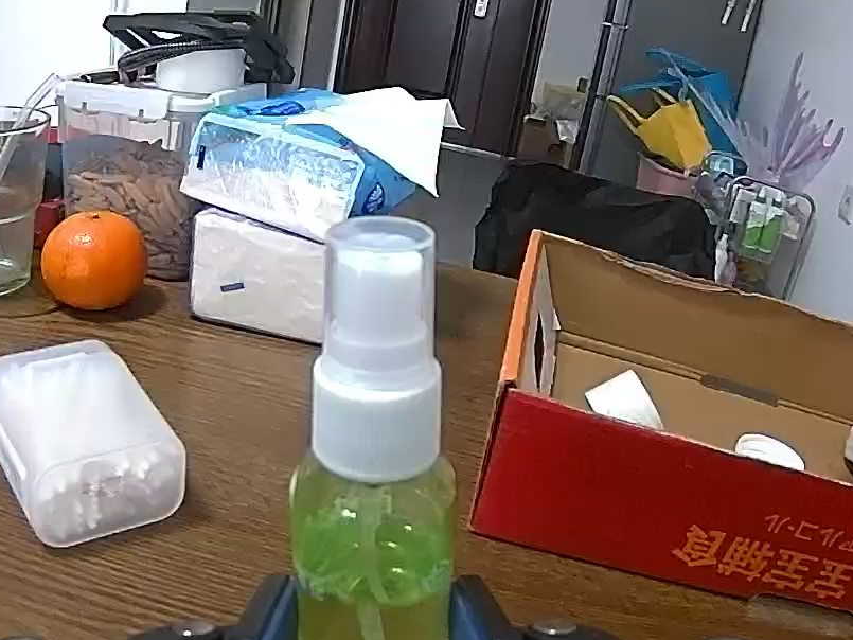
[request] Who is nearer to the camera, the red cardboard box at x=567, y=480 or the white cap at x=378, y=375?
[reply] white cap
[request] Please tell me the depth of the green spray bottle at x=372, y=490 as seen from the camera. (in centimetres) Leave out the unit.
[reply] 13.0
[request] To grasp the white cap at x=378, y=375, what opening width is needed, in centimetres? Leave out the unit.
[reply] 1.7
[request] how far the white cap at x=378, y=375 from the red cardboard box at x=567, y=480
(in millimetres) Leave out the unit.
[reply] 200
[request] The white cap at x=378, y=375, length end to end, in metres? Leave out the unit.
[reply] 0.043
